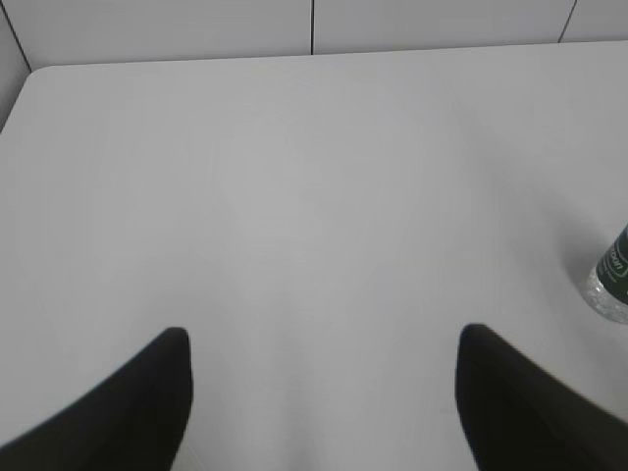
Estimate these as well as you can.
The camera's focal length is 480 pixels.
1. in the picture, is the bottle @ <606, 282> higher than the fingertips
Yes.
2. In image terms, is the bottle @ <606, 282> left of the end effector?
No.
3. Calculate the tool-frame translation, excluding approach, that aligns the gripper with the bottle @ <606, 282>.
24.3 cm to the right / 12.1 cm down.
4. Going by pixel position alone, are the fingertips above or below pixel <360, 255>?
Below.
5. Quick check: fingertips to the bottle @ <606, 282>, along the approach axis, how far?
26.8 cm.
